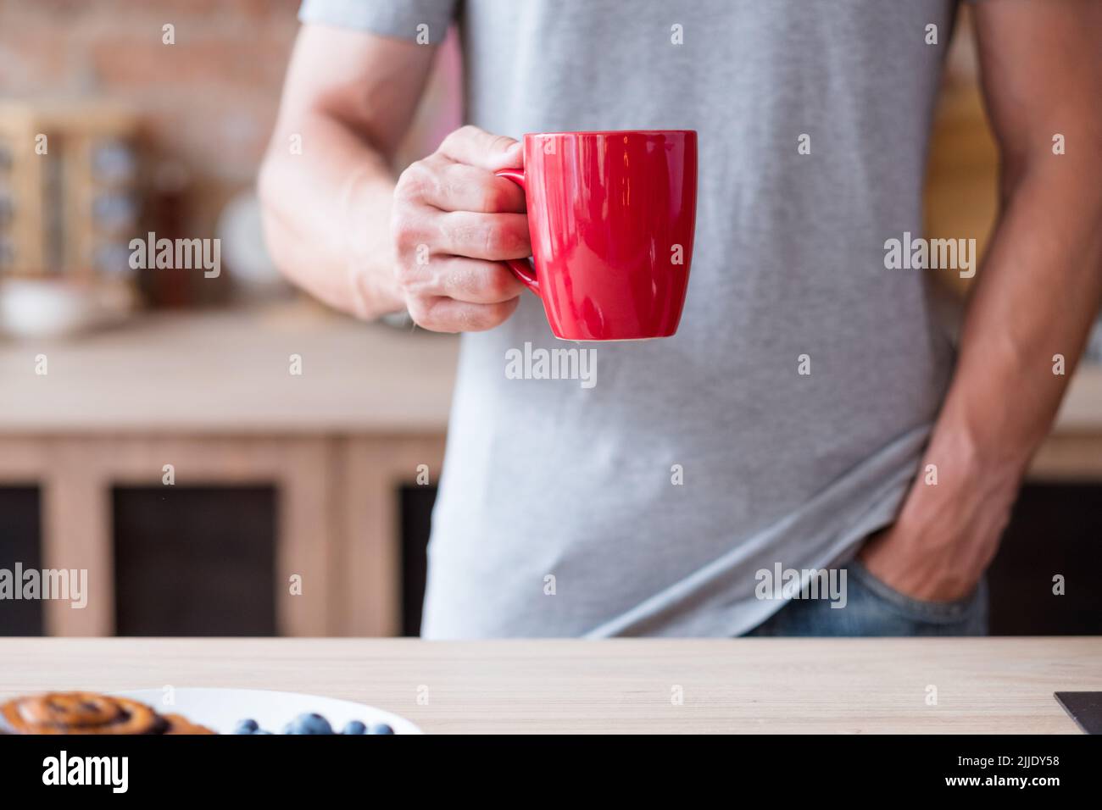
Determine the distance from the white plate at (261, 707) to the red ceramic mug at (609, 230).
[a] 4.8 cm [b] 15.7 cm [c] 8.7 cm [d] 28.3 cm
d
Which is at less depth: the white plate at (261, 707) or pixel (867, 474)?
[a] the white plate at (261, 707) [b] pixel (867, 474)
a
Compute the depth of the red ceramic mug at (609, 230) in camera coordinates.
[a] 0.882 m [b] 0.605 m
a
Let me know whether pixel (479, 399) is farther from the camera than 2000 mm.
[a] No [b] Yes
a
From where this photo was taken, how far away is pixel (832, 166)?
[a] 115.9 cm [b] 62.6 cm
a
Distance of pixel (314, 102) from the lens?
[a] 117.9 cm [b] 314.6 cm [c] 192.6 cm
a
